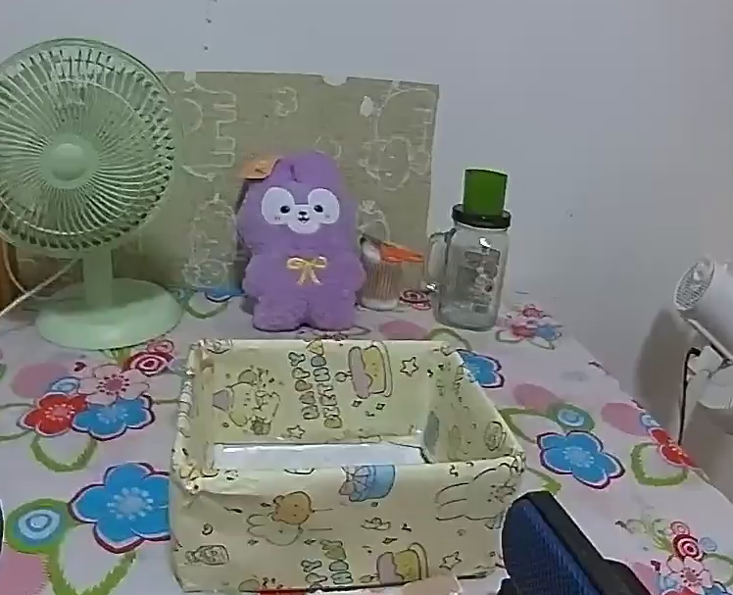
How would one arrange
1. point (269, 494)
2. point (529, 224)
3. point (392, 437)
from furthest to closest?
point (529, 224) > point (392, 437) > point (269, 494)

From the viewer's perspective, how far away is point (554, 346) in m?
0.714

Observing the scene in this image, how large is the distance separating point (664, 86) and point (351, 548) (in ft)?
2.781

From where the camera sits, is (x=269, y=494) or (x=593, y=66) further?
(x=593, y=66)

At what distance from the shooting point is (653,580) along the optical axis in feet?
1.174

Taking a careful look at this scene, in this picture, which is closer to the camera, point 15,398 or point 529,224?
point 15,398

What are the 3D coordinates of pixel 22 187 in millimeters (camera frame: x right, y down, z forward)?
(-311, -104, 481)

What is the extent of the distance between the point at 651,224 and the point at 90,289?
0.840 metres

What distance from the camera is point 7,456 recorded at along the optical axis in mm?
408

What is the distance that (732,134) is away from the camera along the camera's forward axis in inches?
35.02

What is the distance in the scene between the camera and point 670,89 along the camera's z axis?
2.743 feet

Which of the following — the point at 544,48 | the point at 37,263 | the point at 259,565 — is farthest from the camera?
the point at 544,48

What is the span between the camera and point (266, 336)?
67.0cm

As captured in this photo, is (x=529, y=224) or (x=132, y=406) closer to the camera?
(x=132, y=406)

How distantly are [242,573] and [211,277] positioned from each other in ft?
1.733

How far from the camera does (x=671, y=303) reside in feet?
3.208

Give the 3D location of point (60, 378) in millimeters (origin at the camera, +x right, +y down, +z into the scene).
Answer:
(-294, 79, 527)

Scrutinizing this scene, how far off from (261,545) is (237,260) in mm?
530

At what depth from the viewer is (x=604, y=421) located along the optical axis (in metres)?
0.557

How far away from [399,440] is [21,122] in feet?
1.418

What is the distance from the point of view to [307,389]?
44.2cm

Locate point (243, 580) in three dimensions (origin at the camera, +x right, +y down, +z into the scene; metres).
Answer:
(-0.066, 0.165, 0.318)

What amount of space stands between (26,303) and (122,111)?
1.041 ft
